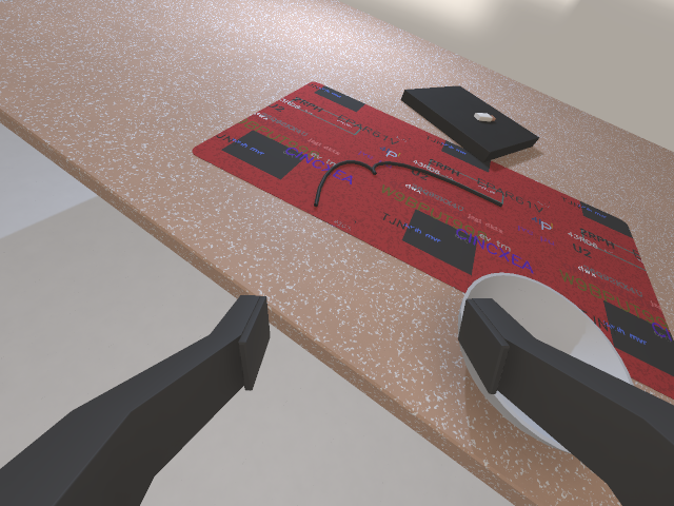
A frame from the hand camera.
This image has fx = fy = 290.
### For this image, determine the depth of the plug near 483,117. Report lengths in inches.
About 22.1in from the camera.

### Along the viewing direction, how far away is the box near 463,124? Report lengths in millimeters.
Depth: 535mm.

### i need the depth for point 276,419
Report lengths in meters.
Approximately 0.842m.

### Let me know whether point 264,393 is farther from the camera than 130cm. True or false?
False.

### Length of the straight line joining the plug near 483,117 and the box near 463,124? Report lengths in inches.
Roughly 2.4in in a straight line.

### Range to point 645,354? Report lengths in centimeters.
Its depth is about 31.3cm.

